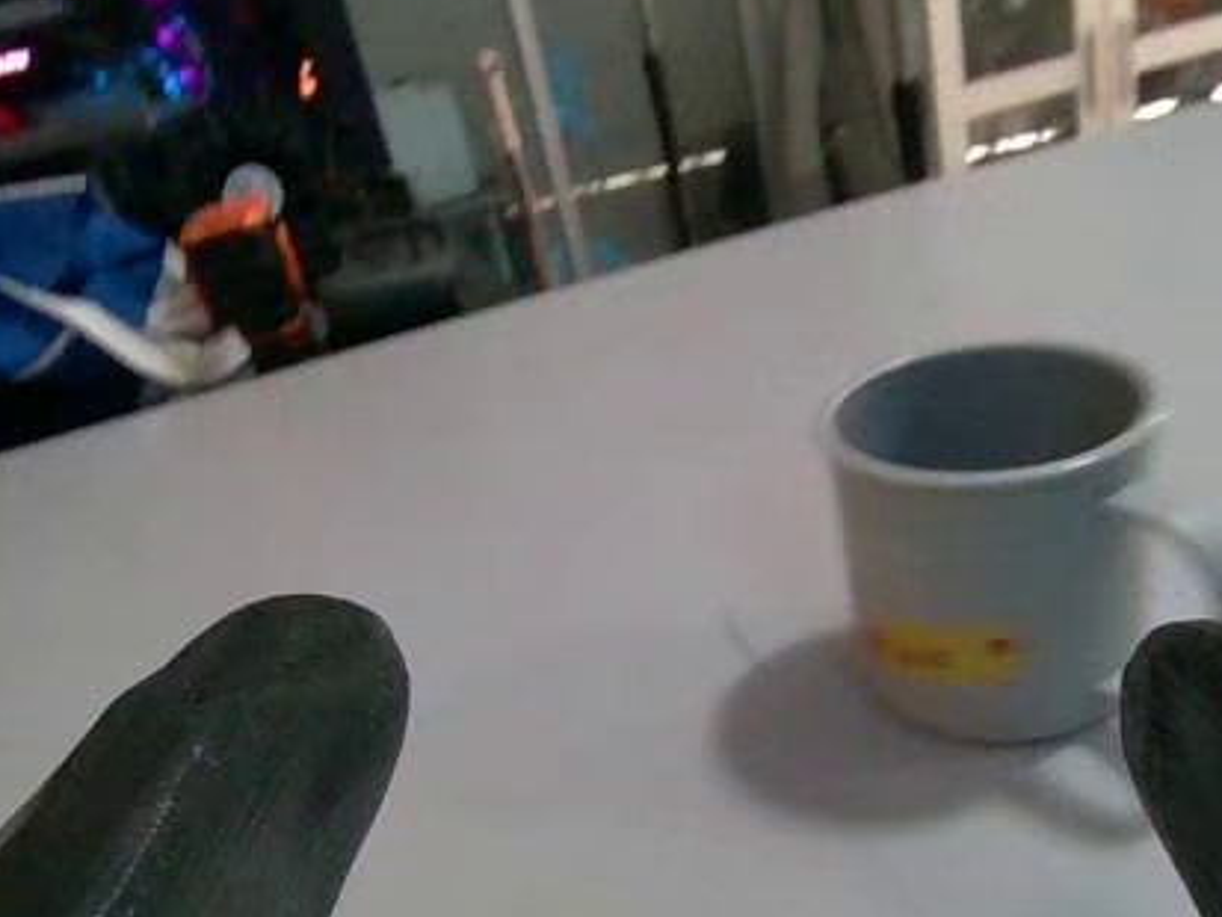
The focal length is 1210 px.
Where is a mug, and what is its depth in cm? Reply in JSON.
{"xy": [1001, 536], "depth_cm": 25.6}
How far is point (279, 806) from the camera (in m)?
0.08
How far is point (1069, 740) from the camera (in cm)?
29.7
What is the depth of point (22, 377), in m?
0.72
